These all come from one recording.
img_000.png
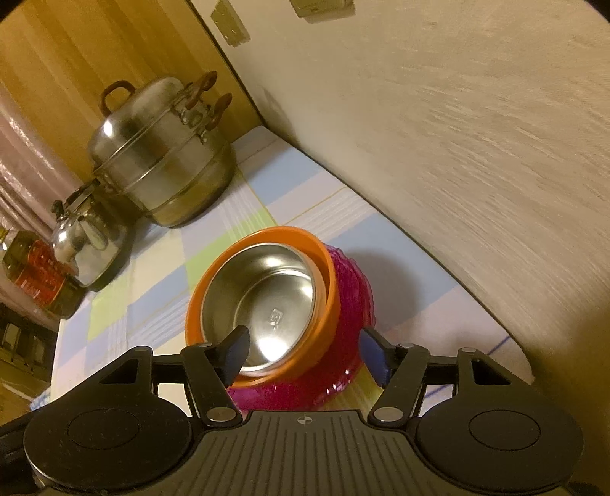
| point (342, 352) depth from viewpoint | 22 cm |
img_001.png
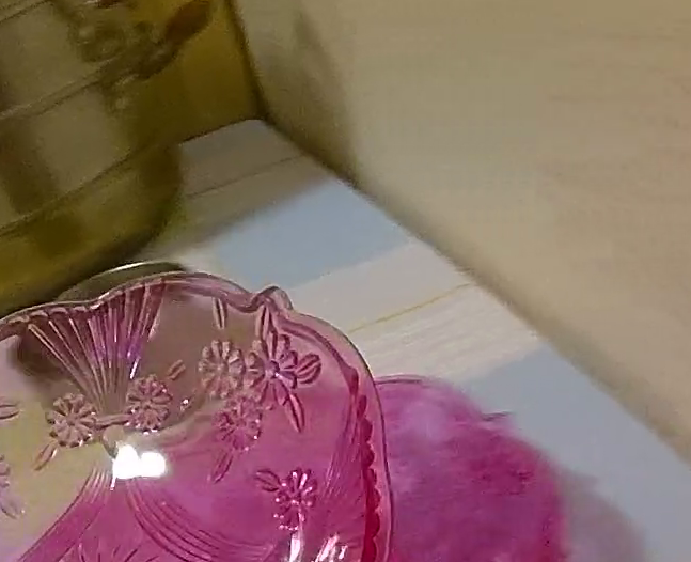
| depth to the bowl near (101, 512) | 19 cm |
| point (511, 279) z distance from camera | 43 cm |
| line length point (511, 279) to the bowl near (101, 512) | 29 cm |
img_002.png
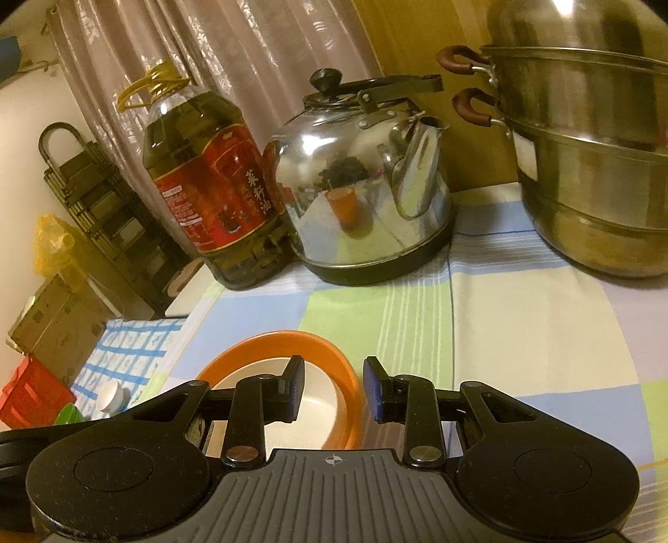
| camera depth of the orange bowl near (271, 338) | 25 cm |
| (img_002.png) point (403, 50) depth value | 34 cm |
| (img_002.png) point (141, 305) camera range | 188 cm |
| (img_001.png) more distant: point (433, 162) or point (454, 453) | point (433, 162) |
